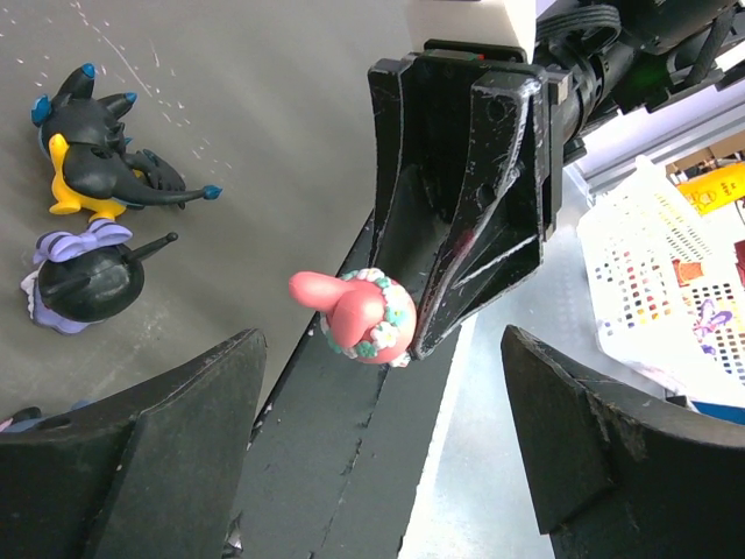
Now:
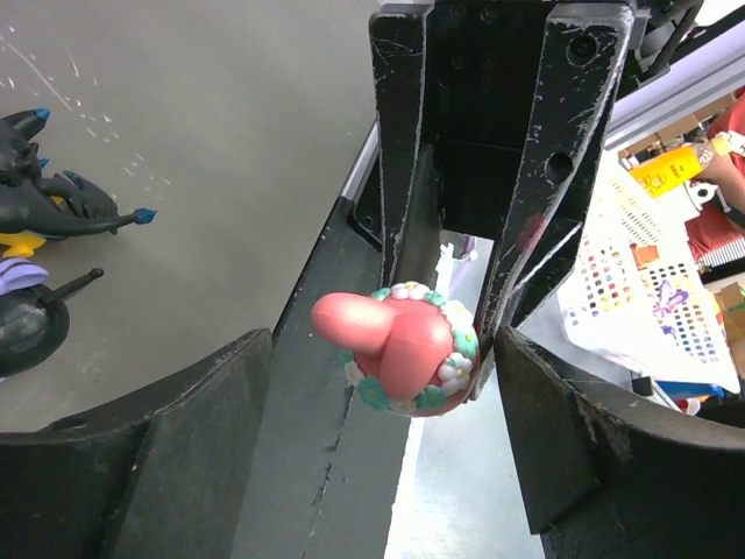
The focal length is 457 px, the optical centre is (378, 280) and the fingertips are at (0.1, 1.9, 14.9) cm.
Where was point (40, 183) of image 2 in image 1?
[125, 157]
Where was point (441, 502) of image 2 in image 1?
[464, 490]
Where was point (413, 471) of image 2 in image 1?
[439, 457]
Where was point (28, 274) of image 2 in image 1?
[116, 233]
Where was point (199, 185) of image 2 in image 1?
[257, 171]
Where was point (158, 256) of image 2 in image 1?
[219, 231]
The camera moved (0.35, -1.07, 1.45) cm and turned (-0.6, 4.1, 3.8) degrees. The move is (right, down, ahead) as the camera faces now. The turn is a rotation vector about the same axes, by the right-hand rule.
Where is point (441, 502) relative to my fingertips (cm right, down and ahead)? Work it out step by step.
Same point in image 1: (464, 490)
Lens distortion: small
With the camera's turn undone = (464, 490) rotated by (0.6, -4.1, -3.8) degrees = (444, 477)
Disparity in y = 477 - 502 = -25 px
Pixels from centre = 477 - 280 = 197 px
Depth = (focal length * move down - pixels from centre * move ahead) / disparity = (457 * (-1.07) - 197 * 1.45) / (-25) = (-488.99 - 285.65) / (-25) = -774.64 / (-25) = 31.0 cm
Right of the camera = (x - centre x) * depth / focal length = (441 - 378) * 31.0 / 457 = 4.3 cm
Down from the camera = (y - centre y) * depth / focal length = (502 - 280) * 31.0 / 457 = 15.1 cm
Offset = (right, down, depth) - fingertips = (4.3, 15.1, 31.0) - (0.1, 1.9, 14.9) = (4.2, 13.2, 16.1) cm
Is that point where the fingertips would close? no
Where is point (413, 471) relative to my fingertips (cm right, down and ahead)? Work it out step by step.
Same point in image 1: (439, 457)
Lens distortion: small
With the camera's turn undone = (439, 457) rotated by (0.6, -4.1, -3.8) degrees = (417, 447)
Disparity in y = 447 - 471 = -24 px
Pixels from centre = 447 - 280 = 167 px
Depth = (focal length * move down - pixels from centre * move ahead) / disparity = (457 * (-1.07) - 167 * 1.45) / (-24) = (-488.99 - 242.15) / (-24) = -731.14 / (-24) = 30.5 cm
Right of the camera = (x - centre x) * depth / focal length = (413 - 378) * 30.5 / 457 = 2.3 cm
Down from the camera = (y - centre y) * depth / focal length = (471 - 280) * 30.5 / 457 = 12.7 cm
Offset = (right, down, depth) - fingertips = (2.3, 12.7, 30.5) - (0.1, 1.9, 14.9) = (2.2, 10.8, 15.6) cm
Is that point where the fingertips would close? no
